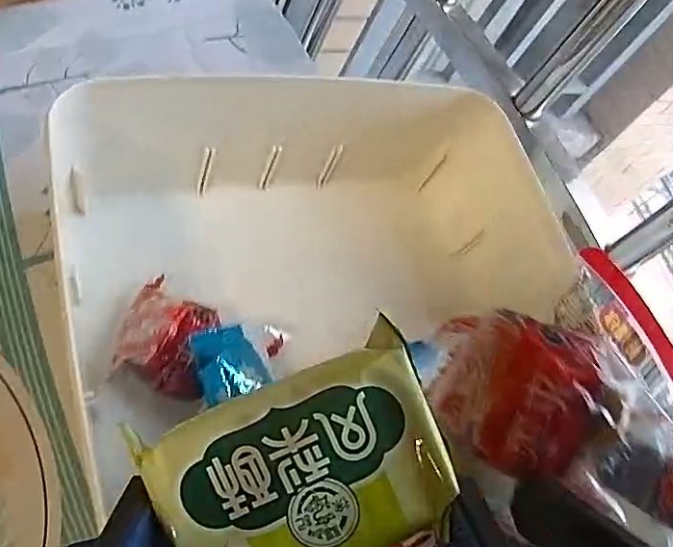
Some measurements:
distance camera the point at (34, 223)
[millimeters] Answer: 292 mm.
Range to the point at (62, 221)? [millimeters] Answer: 212 mm.
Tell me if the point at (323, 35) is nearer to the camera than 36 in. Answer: Yep.
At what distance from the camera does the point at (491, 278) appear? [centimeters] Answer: 35 cm.
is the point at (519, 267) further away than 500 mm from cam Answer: Nope.
